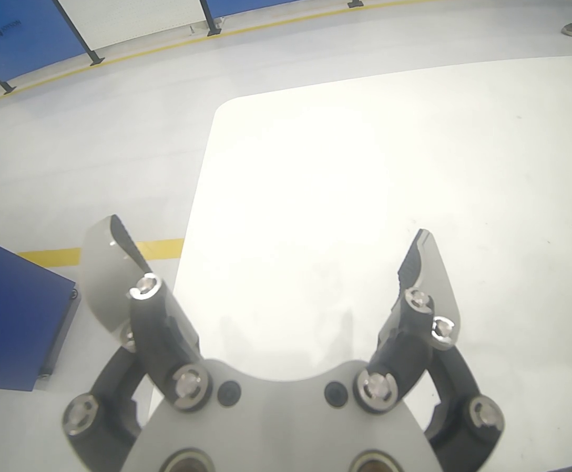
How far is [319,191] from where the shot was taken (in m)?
0.352

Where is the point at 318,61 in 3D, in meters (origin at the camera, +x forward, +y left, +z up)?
(1.876, -0.259, 1.372)

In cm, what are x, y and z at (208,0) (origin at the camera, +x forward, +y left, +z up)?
(237.1, 81.0, 246.0)

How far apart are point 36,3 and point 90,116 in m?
1.793

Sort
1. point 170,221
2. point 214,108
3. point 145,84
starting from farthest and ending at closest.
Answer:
point 145,84
point 214,108
point 170,221

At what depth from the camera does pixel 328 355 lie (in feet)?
0.809

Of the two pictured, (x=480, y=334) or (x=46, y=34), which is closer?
(x=480, y=334)

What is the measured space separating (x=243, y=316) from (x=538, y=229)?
351mm

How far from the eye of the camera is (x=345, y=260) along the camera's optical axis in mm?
293

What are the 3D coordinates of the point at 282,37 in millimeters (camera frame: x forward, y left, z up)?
(2219, 38, 1874)

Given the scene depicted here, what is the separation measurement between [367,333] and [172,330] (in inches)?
8.55

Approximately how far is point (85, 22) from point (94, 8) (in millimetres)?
232

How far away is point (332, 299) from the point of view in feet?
0.896

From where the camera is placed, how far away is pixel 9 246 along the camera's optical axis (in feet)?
4.770

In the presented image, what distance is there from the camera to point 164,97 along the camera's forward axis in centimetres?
203.4

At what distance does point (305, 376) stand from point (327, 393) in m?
0.199

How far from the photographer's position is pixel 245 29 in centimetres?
250.1

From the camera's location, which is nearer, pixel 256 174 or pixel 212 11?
pixel 256 174

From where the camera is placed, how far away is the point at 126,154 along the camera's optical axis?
1703 millimetres

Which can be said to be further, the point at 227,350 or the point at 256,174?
the point at 256,174

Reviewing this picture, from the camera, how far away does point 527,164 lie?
321mm

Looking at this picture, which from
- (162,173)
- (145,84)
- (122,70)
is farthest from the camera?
(122,70)

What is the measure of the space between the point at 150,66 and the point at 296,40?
1.541 m
